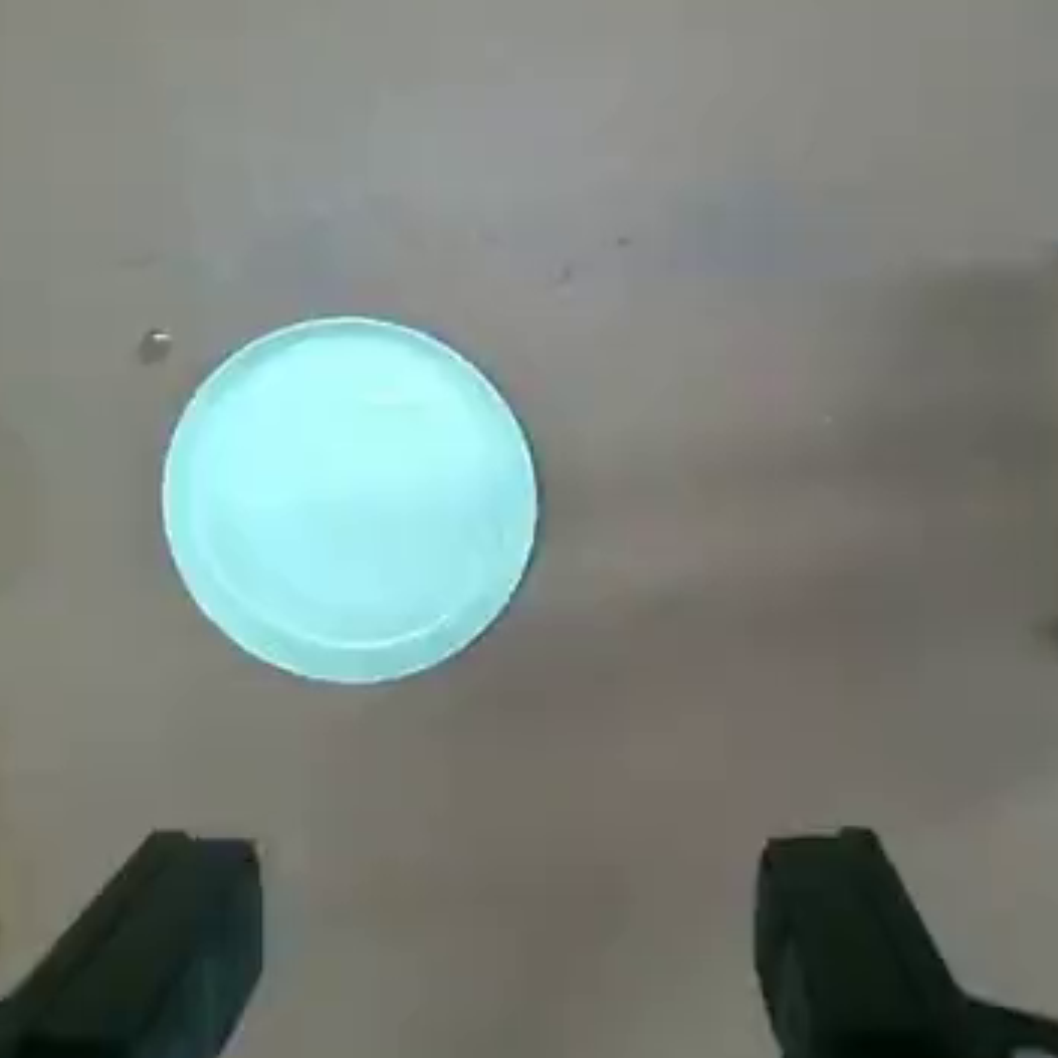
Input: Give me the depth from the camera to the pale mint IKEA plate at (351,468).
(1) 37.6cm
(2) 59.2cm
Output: (2)
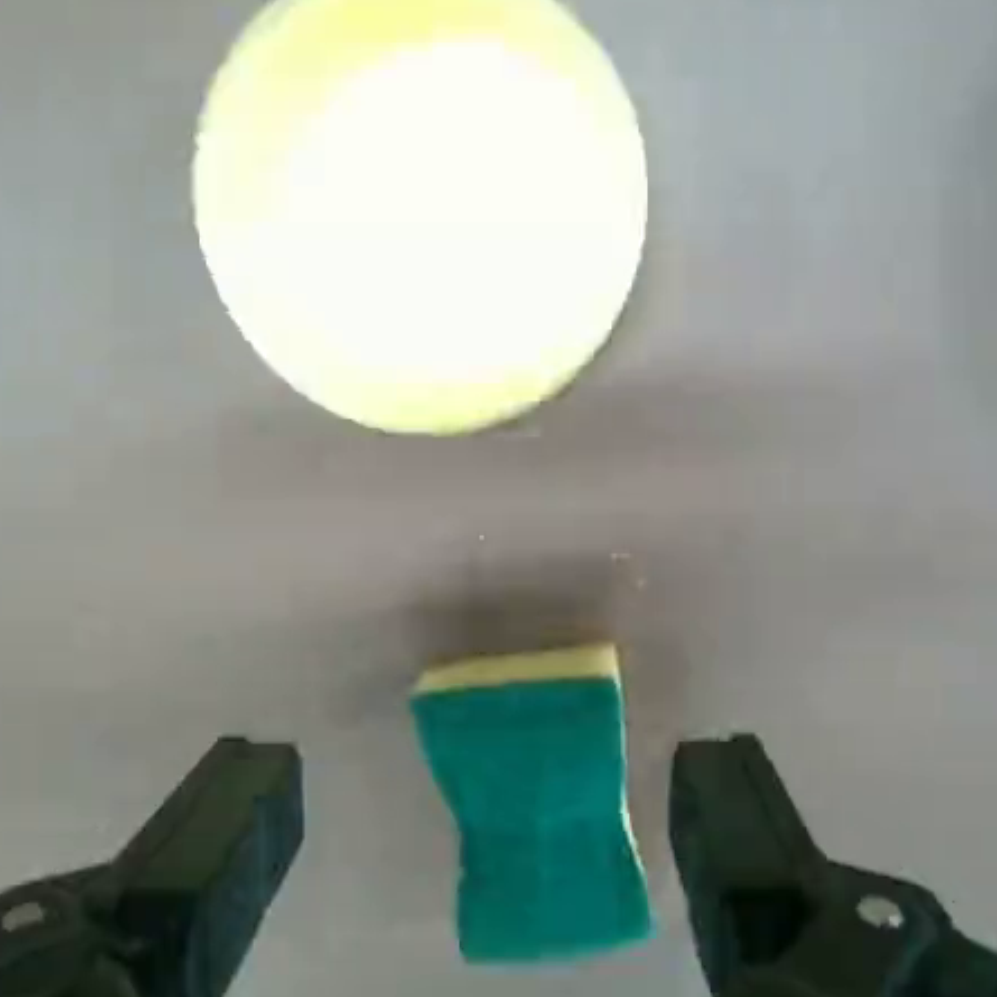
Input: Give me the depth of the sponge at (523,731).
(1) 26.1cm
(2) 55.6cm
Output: (1)
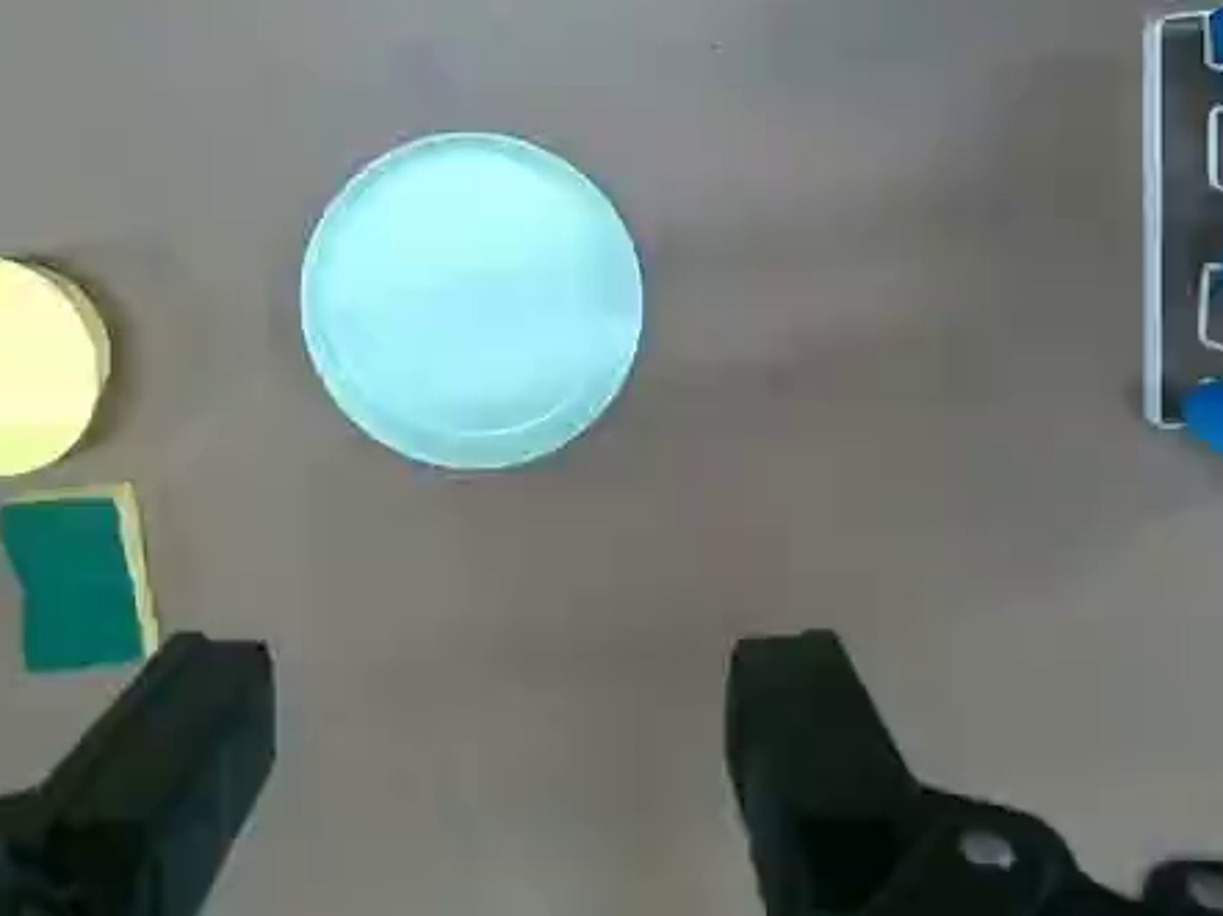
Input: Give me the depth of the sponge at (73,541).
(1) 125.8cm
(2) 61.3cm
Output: (2)
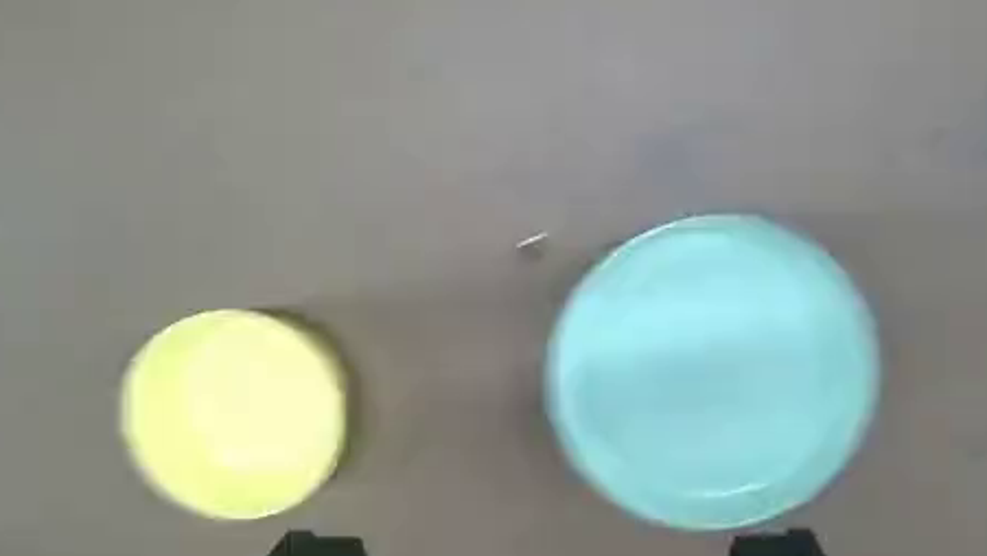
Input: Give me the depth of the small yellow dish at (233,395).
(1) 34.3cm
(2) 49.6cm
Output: (2)
